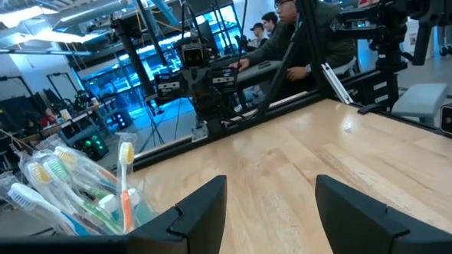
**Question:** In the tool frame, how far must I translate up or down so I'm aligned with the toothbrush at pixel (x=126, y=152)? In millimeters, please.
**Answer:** down by 68

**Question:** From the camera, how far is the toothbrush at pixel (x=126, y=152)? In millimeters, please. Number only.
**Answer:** 318

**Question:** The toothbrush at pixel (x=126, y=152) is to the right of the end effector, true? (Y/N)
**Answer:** N

